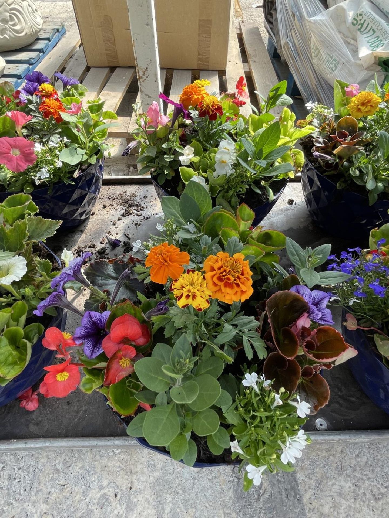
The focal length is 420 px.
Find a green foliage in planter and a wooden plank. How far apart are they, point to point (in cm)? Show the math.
Green foliage in planter: at (181, 400), depth ≈ 50.3 cm
Wooden plank: at (235, 67), depth ≈ 177.7 cm
Gap in the image plane ≈ 99.9 cm
Depth gap = 177.7 - 50.3 = 127.4 cm
Straight-line distance = sqrt(gap in the image plane^2 + depth gap^2) = sqrt(99.9^2 + 127.4^2) = 161.9 cm
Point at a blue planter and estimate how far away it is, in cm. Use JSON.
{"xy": [257, 210], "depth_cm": 80.7}
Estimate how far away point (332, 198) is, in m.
0.828
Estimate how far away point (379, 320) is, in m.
0.624
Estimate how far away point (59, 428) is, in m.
0.693
